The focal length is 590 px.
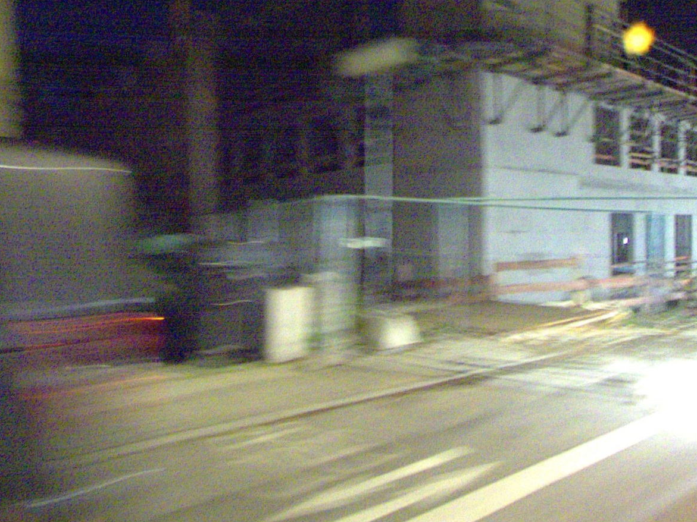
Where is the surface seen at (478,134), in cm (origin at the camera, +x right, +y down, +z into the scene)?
(413, -386, 1847)

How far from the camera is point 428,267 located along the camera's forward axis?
67.1 ft

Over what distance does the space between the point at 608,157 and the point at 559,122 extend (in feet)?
17.5

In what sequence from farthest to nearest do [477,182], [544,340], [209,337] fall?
[477,182] > [544,340] > [209,337]

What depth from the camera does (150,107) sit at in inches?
487

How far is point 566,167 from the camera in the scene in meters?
21.4

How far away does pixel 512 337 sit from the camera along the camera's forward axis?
909 centimetres

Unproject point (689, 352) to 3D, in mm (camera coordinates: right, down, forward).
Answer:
(4736, 1232, 8034)

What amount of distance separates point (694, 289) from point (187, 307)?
41.2 ft

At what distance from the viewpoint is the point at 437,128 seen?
64.8ft

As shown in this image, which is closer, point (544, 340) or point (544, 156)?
point (544, 340)

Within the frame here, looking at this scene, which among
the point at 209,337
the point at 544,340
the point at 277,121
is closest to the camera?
the point at 209,337

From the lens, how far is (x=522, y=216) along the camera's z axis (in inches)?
775

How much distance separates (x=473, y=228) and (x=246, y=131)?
14962 mm

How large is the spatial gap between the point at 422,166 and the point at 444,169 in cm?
103

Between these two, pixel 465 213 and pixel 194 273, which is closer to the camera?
pixel 194 273

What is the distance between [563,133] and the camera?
21.0m

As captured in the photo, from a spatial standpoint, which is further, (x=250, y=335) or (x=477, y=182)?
(x=477, y=182)

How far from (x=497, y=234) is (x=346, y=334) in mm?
11718

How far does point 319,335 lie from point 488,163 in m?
12.5

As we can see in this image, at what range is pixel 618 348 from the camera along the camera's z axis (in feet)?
26.9

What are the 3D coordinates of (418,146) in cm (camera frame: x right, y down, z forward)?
(247, -386, 2048)

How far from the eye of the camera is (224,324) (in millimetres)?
6783
